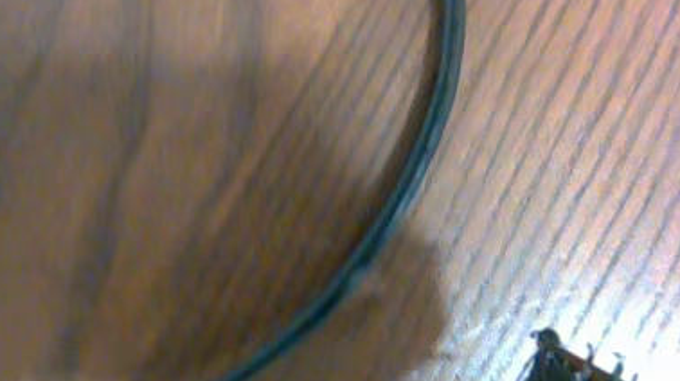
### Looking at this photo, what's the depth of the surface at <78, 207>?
10.9 centimeters

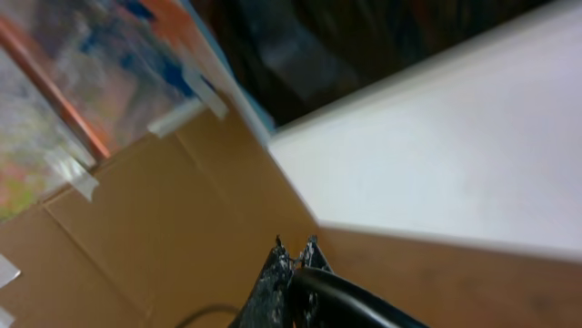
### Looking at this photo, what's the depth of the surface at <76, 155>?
79.4 centimeters

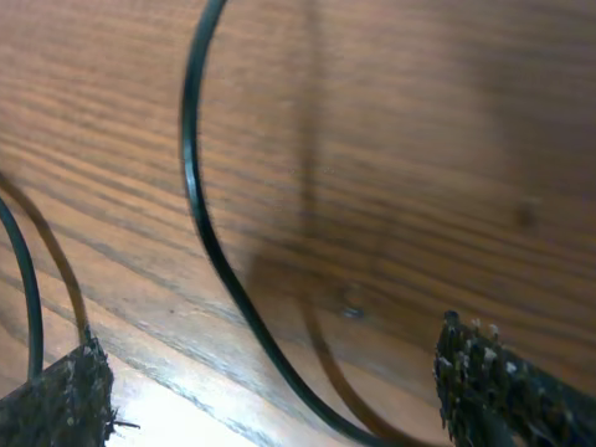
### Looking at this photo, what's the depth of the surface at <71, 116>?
16.5 centimeters

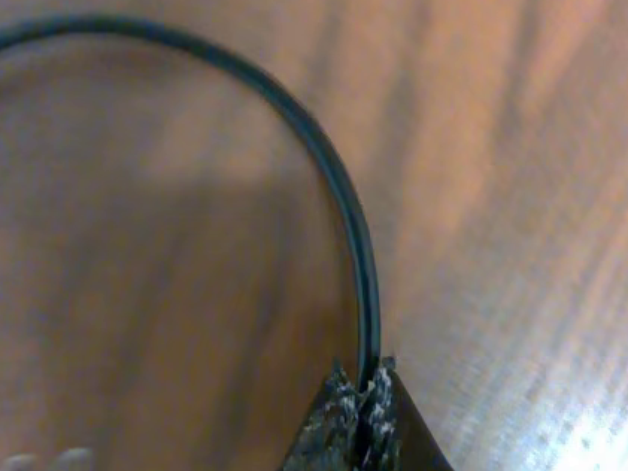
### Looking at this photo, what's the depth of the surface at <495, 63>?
10.3 centimeters

